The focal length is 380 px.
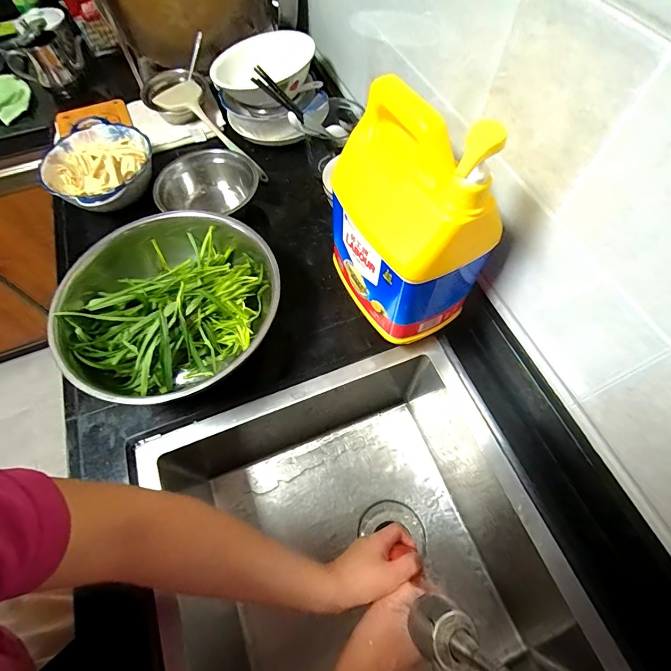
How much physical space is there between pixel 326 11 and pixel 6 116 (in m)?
0.744

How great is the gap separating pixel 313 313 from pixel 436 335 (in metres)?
0.187

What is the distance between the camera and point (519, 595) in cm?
63.1

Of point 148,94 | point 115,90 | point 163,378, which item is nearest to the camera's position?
point 163,378

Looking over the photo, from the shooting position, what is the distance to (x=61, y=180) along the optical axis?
655mm

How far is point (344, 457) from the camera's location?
68.4 centimetres

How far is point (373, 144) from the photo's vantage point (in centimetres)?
40.5

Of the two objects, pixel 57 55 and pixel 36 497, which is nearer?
pixel 36 497

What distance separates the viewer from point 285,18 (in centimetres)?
72.0

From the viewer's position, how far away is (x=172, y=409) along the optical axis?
51.8cm

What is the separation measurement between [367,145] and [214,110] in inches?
21.01

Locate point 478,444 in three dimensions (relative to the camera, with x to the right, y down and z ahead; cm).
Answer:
(23.9, 18.2, 64.2)

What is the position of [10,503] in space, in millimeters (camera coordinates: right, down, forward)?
(-195, 101, 226)

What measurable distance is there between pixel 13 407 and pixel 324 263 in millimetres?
1324

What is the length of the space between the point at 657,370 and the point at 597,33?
267mm

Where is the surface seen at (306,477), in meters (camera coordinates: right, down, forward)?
(-0.052, 0.250, 0.671)

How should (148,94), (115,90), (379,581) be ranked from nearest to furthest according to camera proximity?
(379,581)
(148,94)
(115,90)

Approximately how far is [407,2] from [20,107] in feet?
2.897

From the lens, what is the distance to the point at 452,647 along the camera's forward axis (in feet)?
1.044

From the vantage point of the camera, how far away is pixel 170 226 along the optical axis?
654mm

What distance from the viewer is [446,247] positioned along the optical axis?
1.162ft

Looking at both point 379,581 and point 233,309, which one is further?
point 233,309

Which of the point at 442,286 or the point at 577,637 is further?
the point at 577,637
